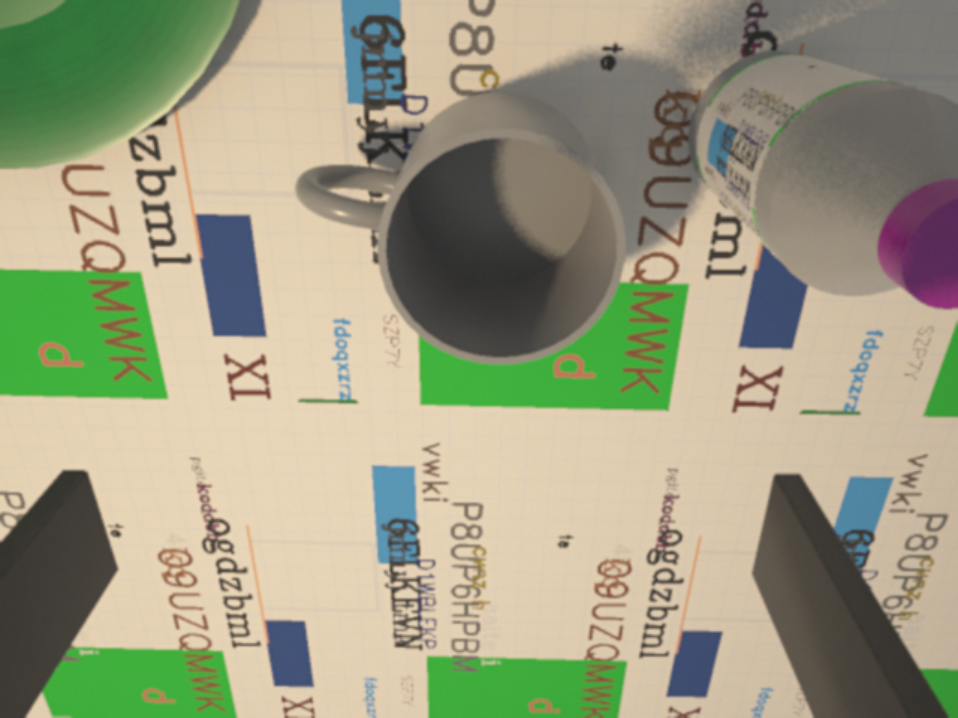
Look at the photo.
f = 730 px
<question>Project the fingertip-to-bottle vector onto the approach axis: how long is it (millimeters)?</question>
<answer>112 mm</answer>
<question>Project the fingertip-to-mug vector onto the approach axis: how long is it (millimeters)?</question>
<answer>228 mm</answer>
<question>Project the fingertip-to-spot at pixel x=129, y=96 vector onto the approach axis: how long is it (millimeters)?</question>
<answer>218 mm</answer>
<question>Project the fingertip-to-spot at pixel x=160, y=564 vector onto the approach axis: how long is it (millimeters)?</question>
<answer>233 mm</answer>
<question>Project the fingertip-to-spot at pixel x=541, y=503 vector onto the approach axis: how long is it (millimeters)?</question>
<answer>233 mm</answer>
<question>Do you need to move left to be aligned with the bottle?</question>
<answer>no</answer>
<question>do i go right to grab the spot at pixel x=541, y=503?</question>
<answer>yes</answer>
